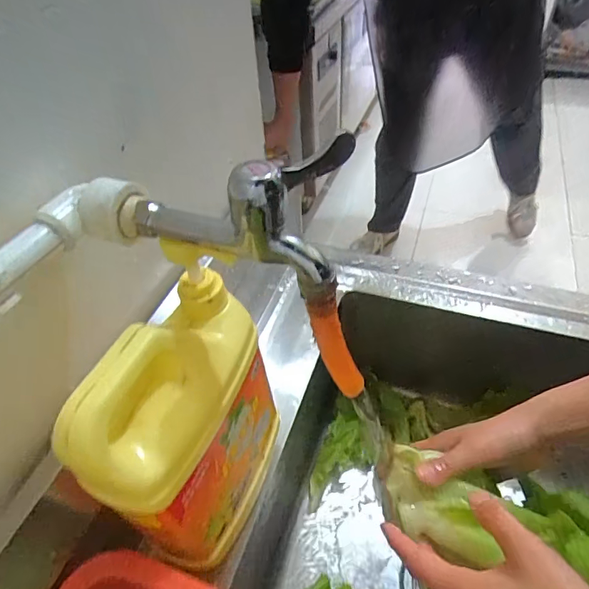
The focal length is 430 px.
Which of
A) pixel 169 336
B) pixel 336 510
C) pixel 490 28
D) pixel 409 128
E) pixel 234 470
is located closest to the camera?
pixel 169 336

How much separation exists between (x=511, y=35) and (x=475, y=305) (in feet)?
2.916

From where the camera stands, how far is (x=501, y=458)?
36.9 cm

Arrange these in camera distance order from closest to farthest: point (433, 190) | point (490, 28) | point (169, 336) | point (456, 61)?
point (169, 336) < point (490, 28) < point (456, 61) < point (433, 190)

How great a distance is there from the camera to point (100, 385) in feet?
0.744

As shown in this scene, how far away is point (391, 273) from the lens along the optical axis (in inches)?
23.20

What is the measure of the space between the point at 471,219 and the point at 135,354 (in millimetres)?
1844

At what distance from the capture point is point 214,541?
0.326 metres

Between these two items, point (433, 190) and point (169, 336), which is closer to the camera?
point (169, 336)

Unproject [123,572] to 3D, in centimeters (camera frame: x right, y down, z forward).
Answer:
(-11.0, 17.9, 28.0)

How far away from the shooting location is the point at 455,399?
25.60 inches

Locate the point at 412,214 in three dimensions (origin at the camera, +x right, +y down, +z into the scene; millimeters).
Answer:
(472, -321, 1735)

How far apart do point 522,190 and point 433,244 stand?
0.400 meters

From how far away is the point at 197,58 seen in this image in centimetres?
65.0

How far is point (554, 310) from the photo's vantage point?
1.738 feet

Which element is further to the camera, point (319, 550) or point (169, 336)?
point (319, 550)

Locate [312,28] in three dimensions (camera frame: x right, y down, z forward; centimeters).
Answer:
(5.4, -78.6, 127.9)

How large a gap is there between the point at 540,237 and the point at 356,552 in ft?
5.355

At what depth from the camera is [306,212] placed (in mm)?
1861

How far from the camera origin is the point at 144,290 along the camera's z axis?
0.474 m

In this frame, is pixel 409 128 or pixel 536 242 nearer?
pixel 409 128

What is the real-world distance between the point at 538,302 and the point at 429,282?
5.21 inches

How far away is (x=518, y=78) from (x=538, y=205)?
2.075 ft
